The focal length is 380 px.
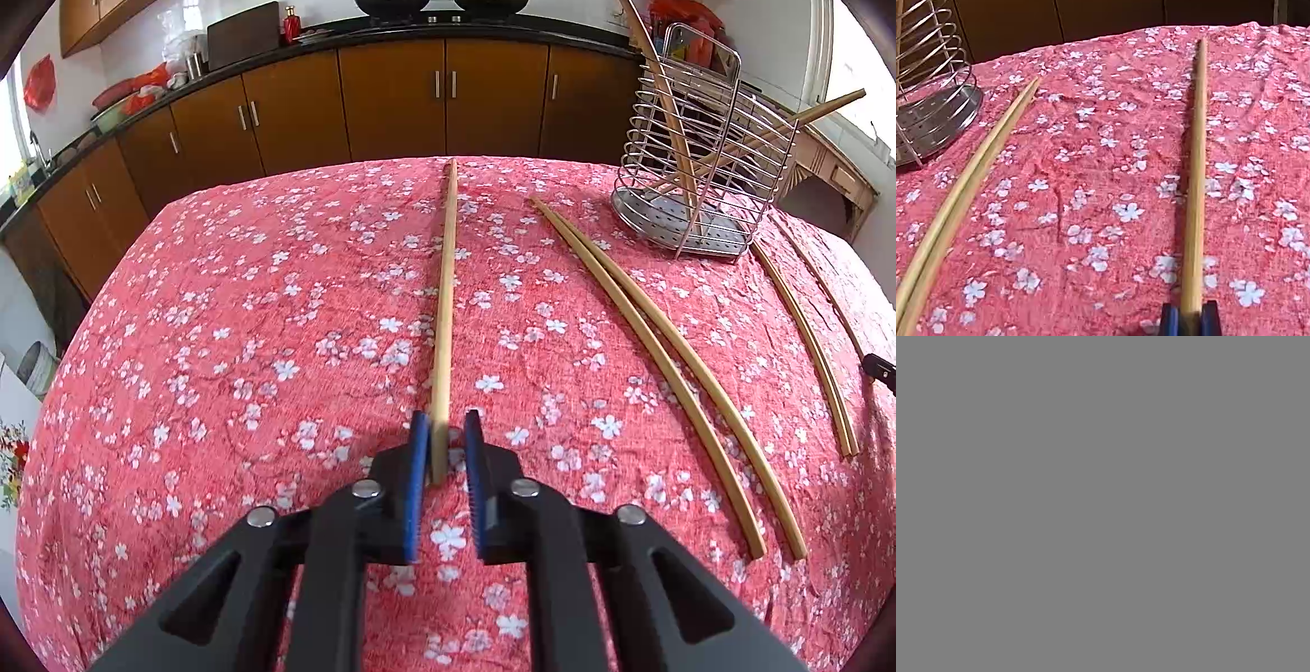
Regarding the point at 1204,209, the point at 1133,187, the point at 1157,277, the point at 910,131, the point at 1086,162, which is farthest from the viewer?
the point at 910,131

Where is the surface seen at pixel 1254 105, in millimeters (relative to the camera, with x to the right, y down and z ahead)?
(88, -40, 209)

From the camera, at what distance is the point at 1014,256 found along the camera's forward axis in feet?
0.522

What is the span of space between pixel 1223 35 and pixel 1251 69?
0.208 ft

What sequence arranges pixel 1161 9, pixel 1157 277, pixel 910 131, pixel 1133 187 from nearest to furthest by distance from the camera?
pixel 1157 277
pixel 1133 187
pixel 910 131
pixel 1161 9

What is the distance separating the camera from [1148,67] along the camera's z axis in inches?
10.50

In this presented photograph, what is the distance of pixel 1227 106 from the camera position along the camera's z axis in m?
0.214

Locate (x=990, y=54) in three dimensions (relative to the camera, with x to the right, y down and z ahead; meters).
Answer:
(-0.457, -0.450, 1.396)

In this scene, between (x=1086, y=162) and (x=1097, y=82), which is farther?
(x=1097, y=82)

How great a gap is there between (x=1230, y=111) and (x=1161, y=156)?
5.6cm

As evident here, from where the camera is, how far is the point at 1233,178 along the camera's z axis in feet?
0.552

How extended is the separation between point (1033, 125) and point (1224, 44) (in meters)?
0.163

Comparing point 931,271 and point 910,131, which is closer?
point 931,271

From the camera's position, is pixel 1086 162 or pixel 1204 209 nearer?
pixel 1204 209

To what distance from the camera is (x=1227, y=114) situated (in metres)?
0.208

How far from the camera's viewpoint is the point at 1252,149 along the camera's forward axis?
18.1cm

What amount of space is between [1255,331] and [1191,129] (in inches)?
4.64

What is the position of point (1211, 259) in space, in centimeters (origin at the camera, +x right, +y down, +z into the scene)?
(4.1, 3.5, 13.7)

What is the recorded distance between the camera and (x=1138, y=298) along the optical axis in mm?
131

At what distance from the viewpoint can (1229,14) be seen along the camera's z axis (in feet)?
4.127

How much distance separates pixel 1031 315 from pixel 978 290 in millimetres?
30

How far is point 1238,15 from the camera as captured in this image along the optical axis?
1.254 metres

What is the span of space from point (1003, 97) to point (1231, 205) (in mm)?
194
